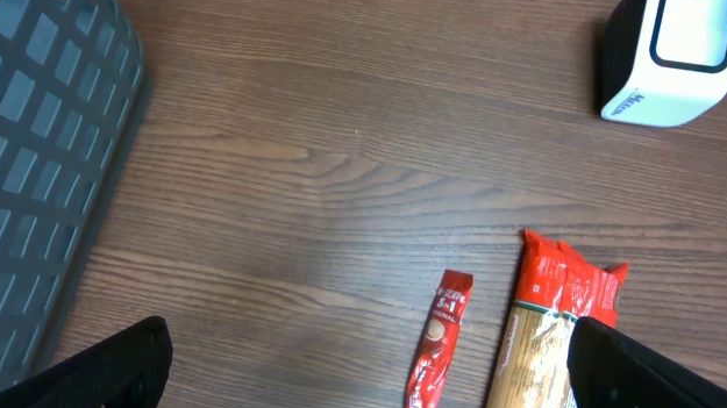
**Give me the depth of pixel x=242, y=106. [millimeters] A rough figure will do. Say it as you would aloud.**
three hundred sixty-two millimetres

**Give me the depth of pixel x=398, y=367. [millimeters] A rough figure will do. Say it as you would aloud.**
three hundred sixteen millimetres

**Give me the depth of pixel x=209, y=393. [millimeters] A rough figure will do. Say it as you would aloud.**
three hundred five millimetres

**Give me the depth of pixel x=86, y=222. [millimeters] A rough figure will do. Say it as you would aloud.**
three hundred six millimetres

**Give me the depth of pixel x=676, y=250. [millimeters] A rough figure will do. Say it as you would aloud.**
three hundred fifty-two millimetres

